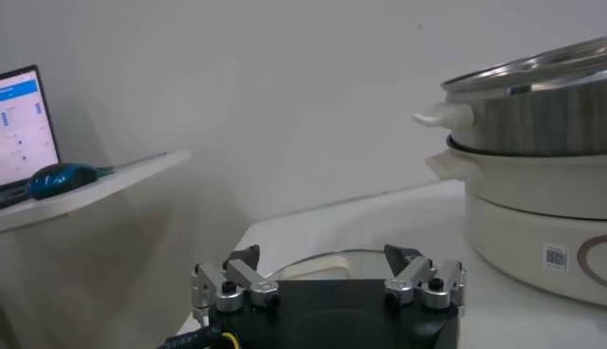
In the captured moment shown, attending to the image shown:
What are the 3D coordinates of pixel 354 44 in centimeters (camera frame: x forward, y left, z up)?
(62.6, -10.2, 27.2)

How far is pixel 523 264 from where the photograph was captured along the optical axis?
0.301 metres

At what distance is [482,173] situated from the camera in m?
0.309

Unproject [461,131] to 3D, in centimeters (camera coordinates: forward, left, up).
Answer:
(32.4, -16.4, 5.0)

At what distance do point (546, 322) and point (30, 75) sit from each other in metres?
0.956

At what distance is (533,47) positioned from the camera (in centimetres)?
58.8

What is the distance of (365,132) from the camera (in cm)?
66.7

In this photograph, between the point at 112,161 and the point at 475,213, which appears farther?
the point at 112,161

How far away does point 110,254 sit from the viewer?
82.7 centimetres

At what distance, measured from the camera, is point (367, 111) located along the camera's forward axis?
0.655m

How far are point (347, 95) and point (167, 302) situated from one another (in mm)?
713

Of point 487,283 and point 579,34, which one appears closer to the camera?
point 487,283

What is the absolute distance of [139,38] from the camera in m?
0.672

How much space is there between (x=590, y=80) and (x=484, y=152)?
0.098 meters

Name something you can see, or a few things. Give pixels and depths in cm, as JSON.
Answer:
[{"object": "steamer", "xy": [531, 179], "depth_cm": 26.8}]

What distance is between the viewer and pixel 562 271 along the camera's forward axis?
269mm

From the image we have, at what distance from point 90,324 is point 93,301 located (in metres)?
0.086

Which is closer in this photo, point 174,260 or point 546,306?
point 546,306
